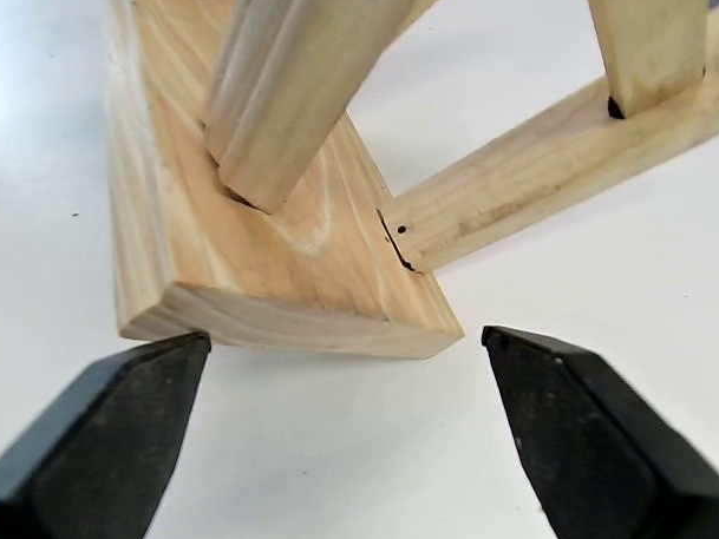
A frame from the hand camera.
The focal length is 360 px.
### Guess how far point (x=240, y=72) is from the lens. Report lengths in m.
About 0.092 meters

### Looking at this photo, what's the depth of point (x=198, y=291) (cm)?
About 8.1 centimeters

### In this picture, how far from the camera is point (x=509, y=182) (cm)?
About 14.3 centimeters

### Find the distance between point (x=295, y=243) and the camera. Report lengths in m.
About 0.111 meters

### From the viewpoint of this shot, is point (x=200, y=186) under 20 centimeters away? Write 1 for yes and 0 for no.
1

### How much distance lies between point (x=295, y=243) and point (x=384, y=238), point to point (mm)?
About 71 millimeters

